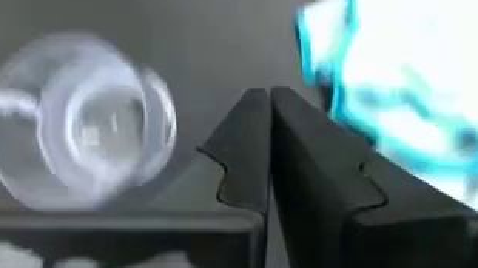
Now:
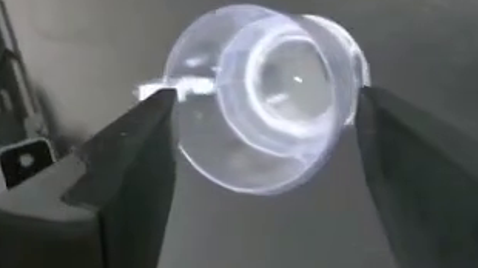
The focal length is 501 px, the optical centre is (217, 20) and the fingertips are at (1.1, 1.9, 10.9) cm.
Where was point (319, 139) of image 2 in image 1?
[111, 185]
